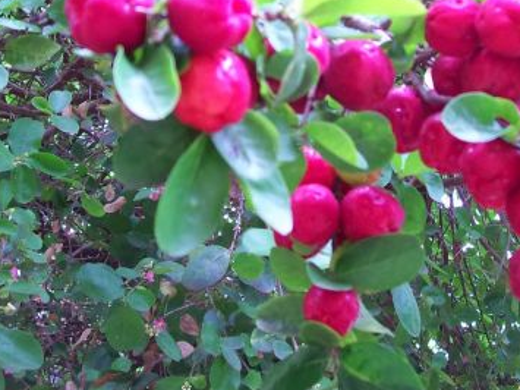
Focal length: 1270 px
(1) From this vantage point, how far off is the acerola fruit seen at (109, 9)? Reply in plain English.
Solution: Somewhere near 0.292 m.
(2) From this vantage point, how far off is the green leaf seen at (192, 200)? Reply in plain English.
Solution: Somewhere near 0.305 m.
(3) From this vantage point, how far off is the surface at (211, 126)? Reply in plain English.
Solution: Somewhere near 0.300 m.
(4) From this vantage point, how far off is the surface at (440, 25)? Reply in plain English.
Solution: Somewhere near 0.366 m.
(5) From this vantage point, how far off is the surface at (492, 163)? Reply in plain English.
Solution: Somewhere near 0.360 m.
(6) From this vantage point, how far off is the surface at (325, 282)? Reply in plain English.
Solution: Somewhere near 0.355 m.
